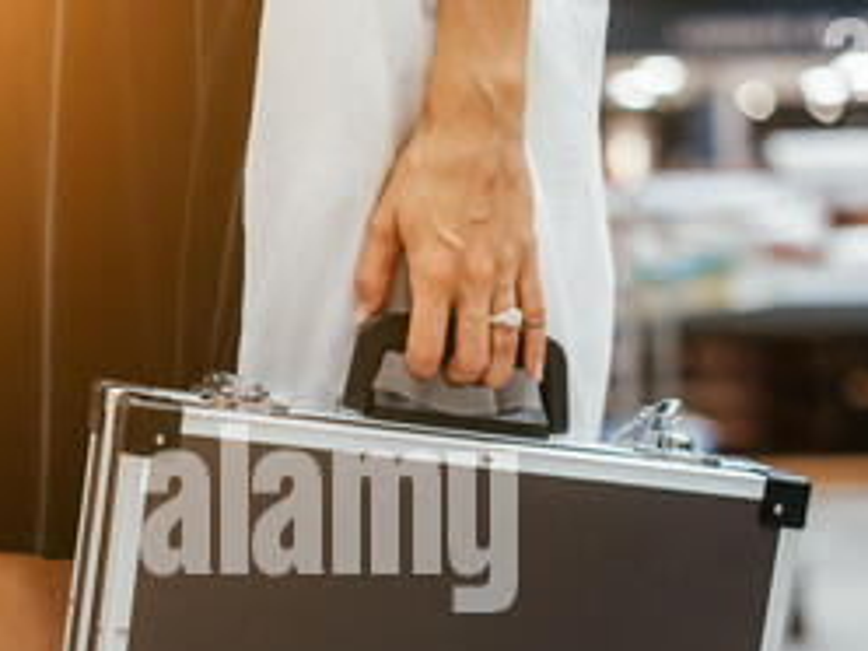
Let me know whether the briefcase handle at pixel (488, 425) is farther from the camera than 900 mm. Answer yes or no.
yes
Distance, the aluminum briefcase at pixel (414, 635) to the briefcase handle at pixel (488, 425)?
13.7 cm
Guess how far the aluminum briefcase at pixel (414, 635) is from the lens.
178.3 cm
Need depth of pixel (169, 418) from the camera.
167.9 cm
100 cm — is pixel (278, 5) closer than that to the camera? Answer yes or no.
no
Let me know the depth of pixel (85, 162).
180.7 cm
